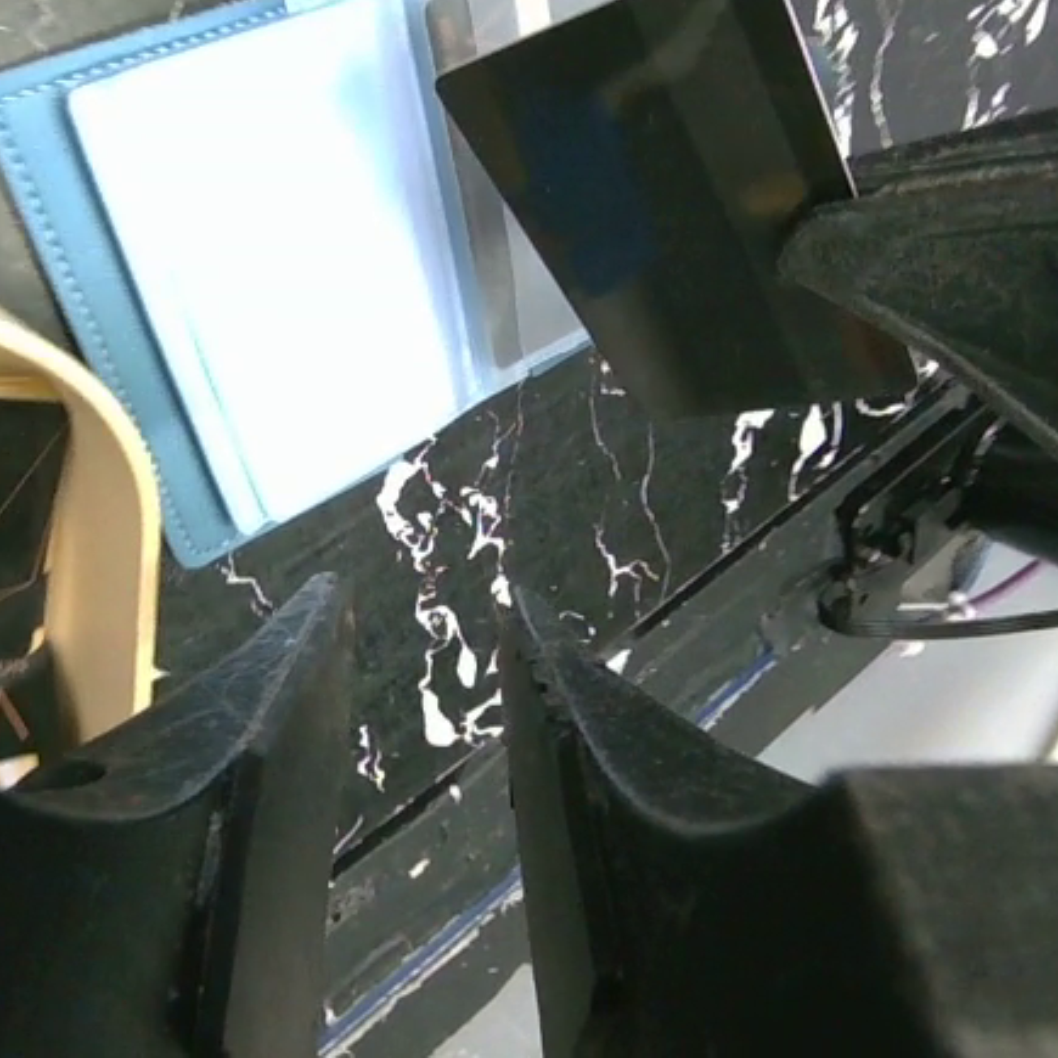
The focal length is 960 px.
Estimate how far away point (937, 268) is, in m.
0.14
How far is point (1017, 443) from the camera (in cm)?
41.1
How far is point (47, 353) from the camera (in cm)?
13.2
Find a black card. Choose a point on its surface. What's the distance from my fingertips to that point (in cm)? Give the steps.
Where the fingertips would meet: pixel (423, 602), depth ≈ 14.9 cm
Black card: pixel (655, 139), depth ≈ 14.8 cm
Forward = object depth - fingertip depth = 14.8 - 14.9 = -0.1 cm
Right of the fingertips ≈ 3.6 cm
Down from the fingertips ≈ -7.2 cm
Total distance = sqrt(forward^2 + right^2 + down^2) = sqrt((-0.1)^2 + 3.6^2 + (-7.2)^2) = 8.1 cm
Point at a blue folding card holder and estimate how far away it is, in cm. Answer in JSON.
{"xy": [293, 273], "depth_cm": 19.2}
